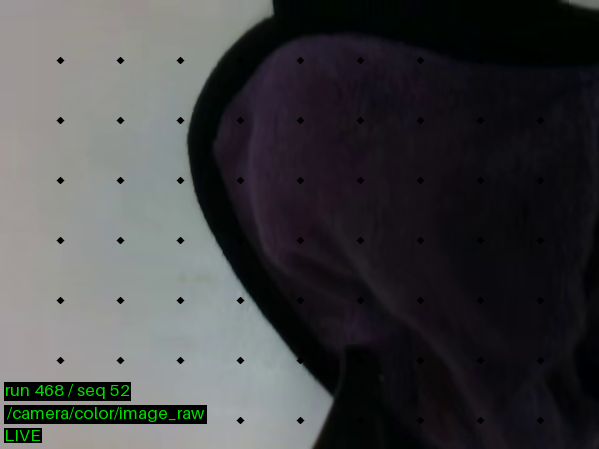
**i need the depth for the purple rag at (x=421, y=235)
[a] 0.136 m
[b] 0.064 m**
[a] 0.136 m

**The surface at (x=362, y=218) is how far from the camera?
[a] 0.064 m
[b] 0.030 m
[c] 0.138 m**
[c] 0.138 m

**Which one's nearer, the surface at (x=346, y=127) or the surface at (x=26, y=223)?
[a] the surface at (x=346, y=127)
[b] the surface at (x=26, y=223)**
[a] the surface at (x=346, y=127)

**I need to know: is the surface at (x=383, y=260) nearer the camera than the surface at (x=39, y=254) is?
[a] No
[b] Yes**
[b] Yes

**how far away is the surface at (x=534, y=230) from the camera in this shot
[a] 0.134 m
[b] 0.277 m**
[a] 0.134 m

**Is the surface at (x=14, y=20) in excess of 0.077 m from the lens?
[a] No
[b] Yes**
[b] Yes

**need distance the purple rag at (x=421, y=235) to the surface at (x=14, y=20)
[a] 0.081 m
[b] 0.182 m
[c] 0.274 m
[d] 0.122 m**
[d] 0.122 m

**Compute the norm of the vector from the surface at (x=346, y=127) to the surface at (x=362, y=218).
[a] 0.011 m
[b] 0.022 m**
[b] 0.022 m

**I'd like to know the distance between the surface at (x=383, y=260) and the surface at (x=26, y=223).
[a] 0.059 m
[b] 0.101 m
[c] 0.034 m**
[b] 0.101 m

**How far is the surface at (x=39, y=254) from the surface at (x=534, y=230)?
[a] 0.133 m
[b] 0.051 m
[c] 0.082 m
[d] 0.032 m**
[a] 0.133 m

